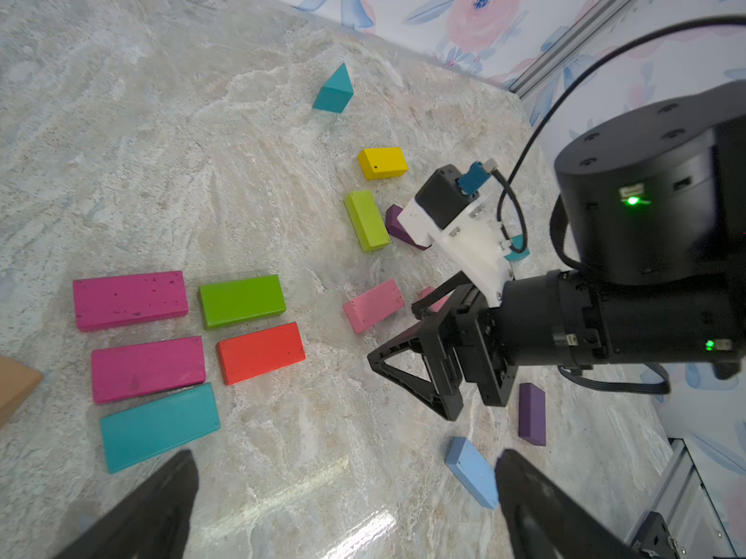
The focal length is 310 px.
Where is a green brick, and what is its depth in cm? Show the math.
Location: (235, 301)
Edge pixels: (202, 307), (281, 292)
Span in pixels = √((281 − 202)² + (307 − 292)²) = 80 px
Physical span ≈ 5.8 cm
Distance = focal length × physical span / span in pixels = 310 × 5.8 / 80 = 22.5 cm
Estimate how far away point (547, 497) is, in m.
0.072
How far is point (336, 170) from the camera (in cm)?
34.5
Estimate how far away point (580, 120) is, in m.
0.632
